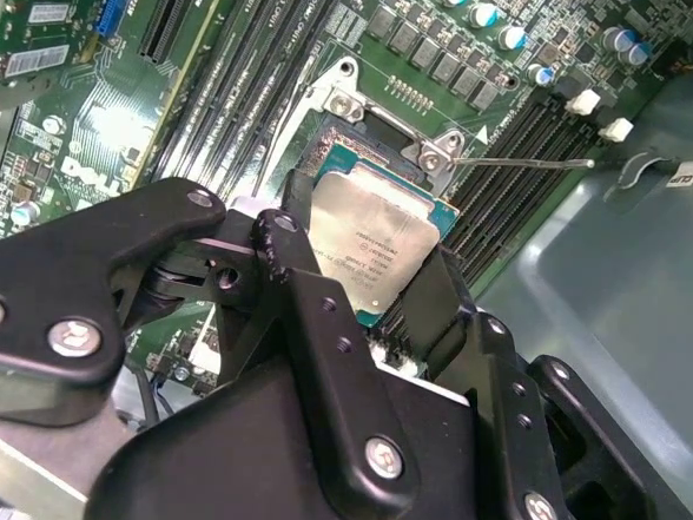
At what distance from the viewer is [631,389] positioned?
15.8 cm

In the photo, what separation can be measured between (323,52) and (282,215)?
0.103 meters

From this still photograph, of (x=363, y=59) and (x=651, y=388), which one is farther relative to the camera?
(x=363, y=59)

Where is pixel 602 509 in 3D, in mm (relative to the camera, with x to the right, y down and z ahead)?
(50, 49, 92)

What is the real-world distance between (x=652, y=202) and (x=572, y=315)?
0.055 m

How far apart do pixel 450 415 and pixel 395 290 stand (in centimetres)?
7.1

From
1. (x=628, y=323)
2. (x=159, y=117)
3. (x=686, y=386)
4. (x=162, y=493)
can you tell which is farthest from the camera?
(x=159, y=117)

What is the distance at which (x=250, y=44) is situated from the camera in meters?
0.182

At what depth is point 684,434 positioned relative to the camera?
0.453ft

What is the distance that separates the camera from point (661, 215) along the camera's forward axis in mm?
181

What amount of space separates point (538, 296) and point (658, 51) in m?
0.114

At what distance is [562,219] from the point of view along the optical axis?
22.6 cm

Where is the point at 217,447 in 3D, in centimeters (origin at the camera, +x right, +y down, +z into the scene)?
(-1.6, 2.4, 5.8)

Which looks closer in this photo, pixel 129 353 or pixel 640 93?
pixel 640 93

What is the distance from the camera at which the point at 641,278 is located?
17.6 centimetres

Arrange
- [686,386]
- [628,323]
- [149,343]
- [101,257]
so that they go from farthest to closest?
1. [149,343]
2. [628,323]
3. [686,386]
4. [101,257]

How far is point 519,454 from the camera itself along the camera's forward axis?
7.7 cm

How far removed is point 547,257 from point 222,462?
0.668 ft

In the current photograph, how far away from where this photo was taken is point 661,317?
0.532ft

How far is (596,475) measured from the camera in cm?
9.5

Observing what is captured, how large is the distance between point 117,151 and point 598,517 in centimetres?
20.8

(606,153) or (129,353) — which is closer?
(606,153)

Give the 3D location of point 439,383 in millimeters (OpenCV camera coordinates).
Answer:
(23, 30, 115)
